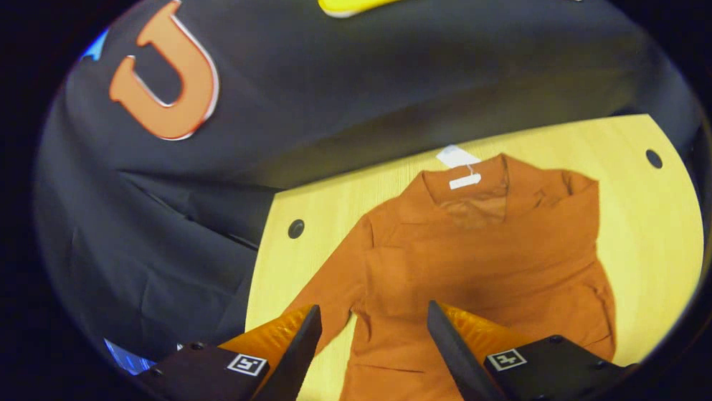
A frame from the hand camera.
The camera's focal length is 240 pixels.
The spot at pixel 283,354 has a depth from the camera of 7.8 centimetres.
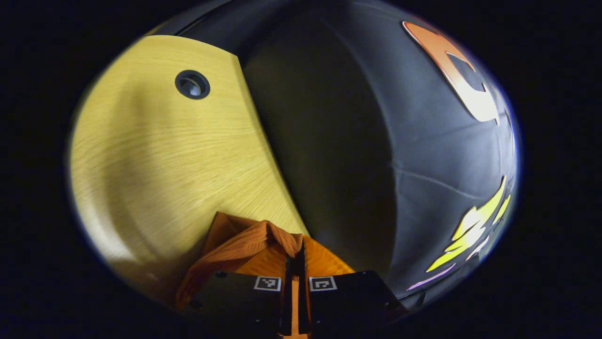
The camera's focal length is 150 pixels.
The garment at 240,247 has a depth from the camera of 9.9 centimetres.
